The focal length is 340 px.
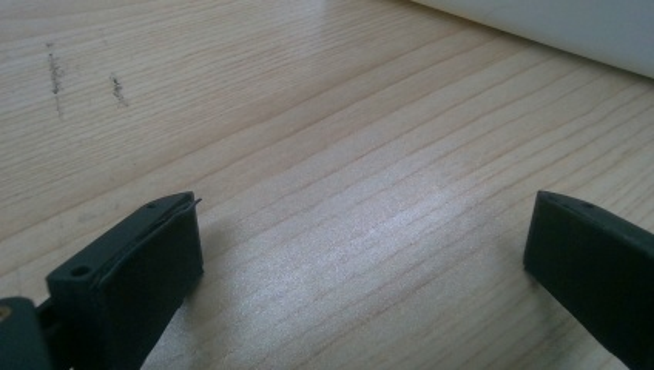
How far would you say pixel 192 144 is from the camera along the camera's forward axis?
0.380 feet

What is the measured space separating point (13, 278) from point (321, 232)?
0.295ft

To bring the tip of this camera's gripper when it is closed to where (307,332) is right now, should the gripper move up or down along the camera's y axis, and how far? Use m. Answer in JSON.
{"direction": "down", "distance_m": 0.033}

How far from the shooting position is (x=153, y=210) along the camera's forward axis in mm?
73

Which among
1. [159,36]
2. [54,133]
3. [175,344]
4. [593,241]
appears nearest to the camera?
[593,241]

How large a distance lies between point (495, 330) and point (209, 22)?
0.510 feet

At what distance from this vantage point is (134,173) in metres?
0.111

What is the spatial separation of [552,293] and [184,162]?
0.376 ft

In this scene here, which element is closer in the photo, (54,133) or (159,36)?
(54,133)

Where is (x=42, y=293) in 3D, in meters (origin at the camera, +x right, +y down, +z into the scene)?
(-0.081, 0.031, 0.094)

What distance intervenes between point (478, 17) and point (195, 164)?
128mm

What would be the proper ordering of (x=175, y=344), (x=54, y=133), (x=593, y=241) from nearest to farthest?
(x=593, y=241) < (x=175, y=344) < (x=54, y=133)

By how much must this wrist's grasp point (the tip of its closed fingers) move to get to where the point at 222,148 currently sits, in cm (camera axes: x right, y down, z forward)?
(-4.6, -2.0, 0.2)

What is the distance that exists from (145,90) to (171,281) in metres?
0.086

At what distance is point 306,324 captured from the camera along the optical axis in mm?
92

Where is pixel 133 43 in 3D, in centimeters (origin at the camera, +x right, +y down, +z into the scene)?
(-8.0, -5.8, 13.7)

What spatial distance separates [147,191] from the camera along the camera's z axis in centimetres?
10.8

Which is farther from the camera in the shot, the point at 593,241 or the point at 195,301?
the point at 195,301

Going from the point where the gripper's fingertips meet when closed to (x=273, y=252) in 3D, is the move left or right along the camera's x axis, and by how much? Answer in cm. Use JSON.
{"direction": "left", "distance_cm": 2.6}

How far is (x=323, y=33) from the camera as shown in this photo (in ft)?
0.460

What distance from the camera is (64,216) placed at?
0.104 metres

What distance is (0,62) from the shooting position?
0.132m

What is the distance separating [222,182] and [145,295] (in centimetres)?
5.1

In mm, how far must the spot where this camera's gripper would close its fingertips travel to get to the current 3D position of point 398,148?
25

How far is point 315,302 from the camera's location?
0.094 m

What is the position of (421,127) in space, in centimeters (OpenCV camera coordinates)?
(3.4, -2.1, 11.9)

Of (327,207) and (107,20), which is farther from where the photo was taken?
(107,20)
